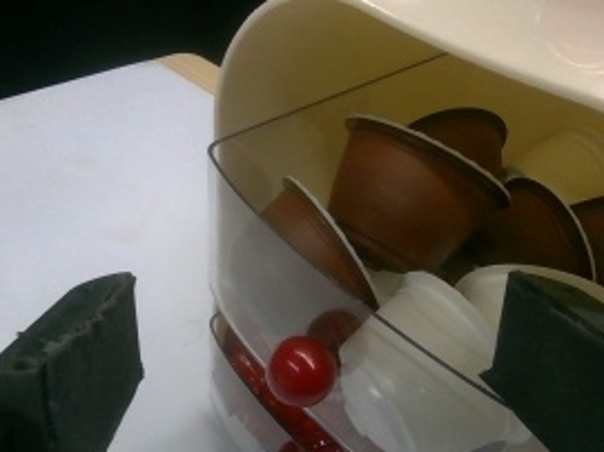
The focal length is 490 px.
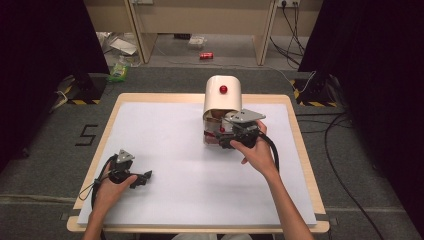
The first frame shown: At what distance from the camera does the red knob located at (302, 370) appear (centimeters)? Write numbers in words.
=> eleven centimetres
